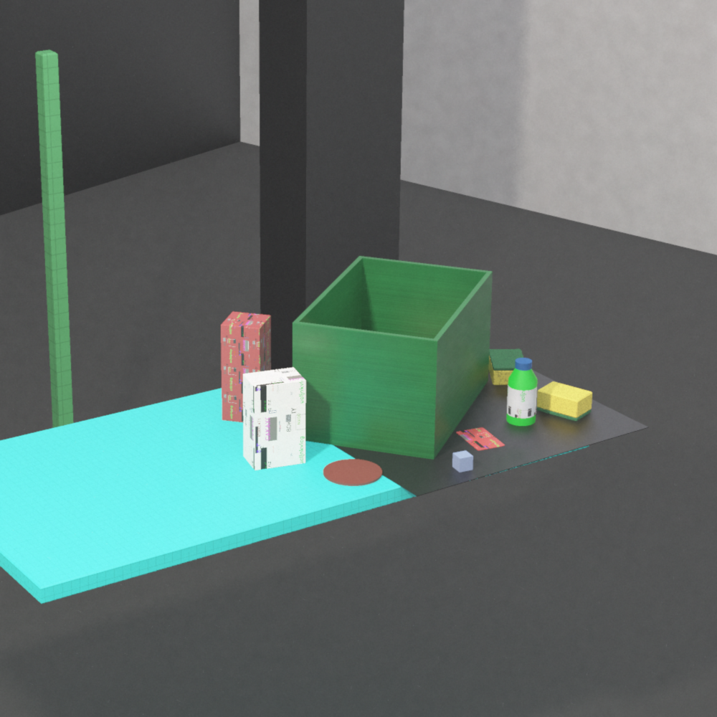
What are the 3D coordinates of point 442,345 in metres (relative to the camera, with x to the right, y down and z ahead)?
(0.143, -0.021, 3.462)

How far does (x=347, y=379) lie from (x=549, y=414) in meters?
0.422

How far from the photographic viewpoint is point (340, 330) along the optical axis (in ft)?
11.403

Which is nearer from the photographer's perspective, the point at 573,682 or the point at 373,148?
the point at 573,682

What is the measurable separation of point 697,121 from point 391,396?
3.618m

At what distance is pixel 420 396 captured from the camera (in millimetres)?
3473

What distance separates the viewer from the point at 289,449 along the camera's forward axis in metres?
3.468

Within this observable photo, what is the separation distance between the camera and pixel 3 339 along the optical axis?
240.28 inches

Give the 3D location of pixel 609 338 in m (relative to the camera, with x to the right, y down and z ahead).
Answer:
(0.768, -0.062, 6.182)

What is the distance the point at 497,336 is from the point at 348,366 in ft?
8.934

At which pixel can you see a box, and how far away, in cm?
(242, 357), 360.0 cm

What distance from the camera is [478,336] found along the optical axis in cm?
372.0

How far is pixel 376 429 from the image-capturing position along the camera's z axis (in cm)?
352.2

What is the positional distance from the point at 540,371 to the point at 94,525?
284.4 cm

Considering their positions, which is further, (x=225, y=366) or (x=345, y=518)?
(x=345, y=518)

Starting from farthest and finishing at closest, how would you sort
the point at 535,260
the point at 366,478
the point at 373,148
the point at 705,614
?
the point at 535,260
the point at 373,148
the point at 705,614
the point at 366,478

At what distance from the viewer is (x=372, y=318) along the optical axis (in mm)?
3863

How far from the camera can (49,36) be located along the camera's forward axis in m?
7.209

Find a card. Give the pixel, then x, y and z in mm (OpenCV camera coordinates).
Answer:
(480, 439), at (217, 143, 3589)
